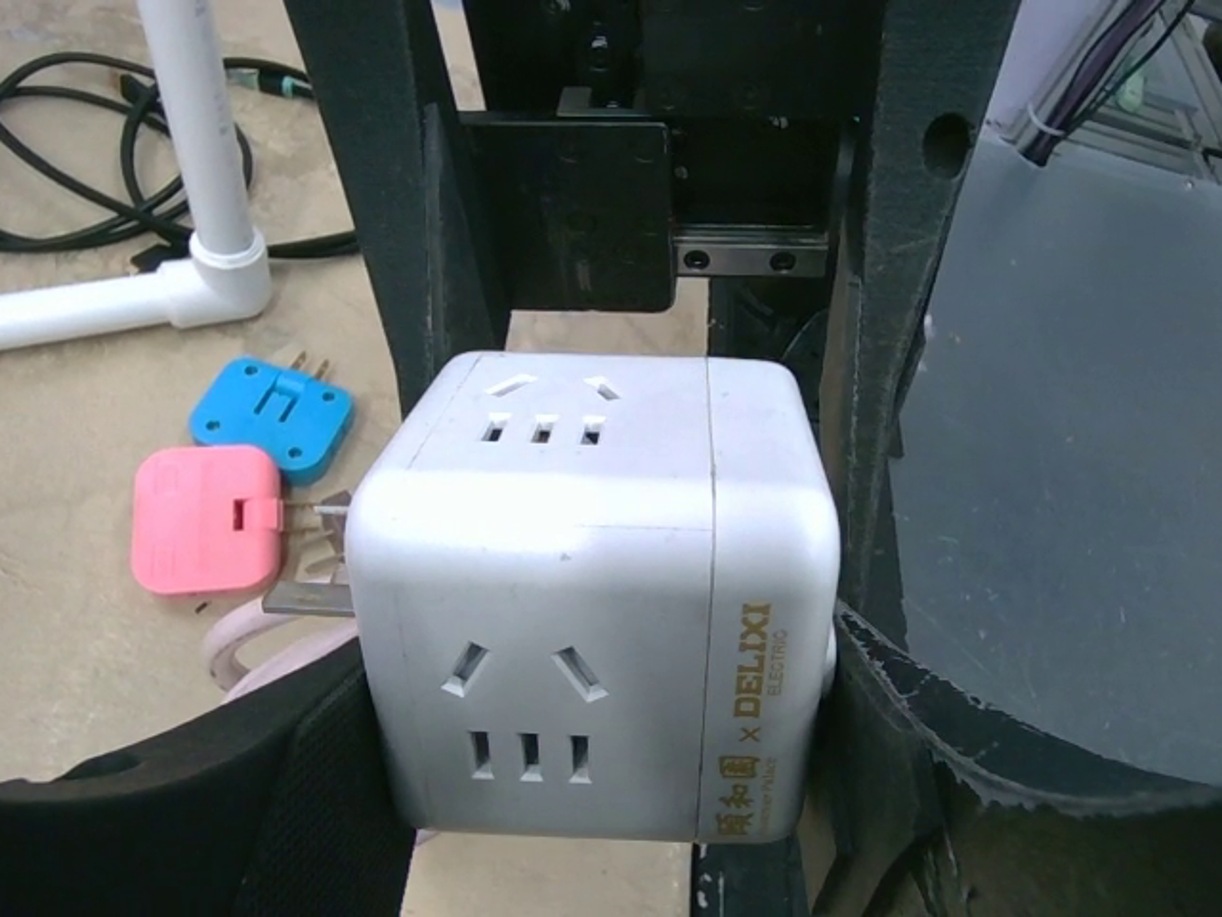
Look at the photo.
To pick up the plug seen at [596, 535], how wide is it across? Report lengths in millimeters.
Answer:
54 mm
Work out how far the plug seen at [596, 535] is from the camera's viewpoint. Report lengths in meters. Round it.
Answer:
0.09 m
